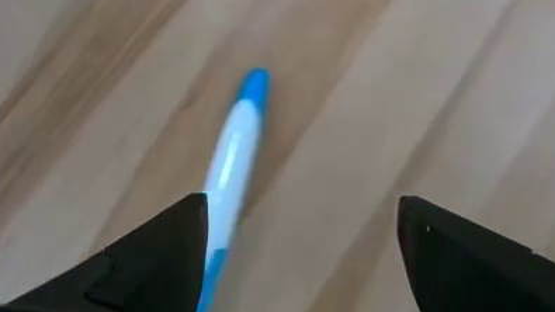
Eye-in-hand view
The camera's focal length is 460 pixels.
Operator: Estimate depth: the spot at 382,286.
Robot: Approximately 19.7 cm.
Operator: Now find how far the spot at 21,92 is from the spot at 382,286.
Robot: Approximately 15.6 cm.
Operator: Determine the distance from the spot at 226,152 to the spot at 54,256.
Robot: Approximately 6.6 cm.
Operator: The spot at 127,280 is how far from the camera?
Robot: Approximately 6.5 cm.
Operator: Which one is deeper in the image, the spot at 21,92 or the spot at 533,135?
Robot: The spot at 533,135.
Operator: Which is farther away in this picture, the spot at 226,152 or the spot at 406,176?
Robot: The spot at 406,176.
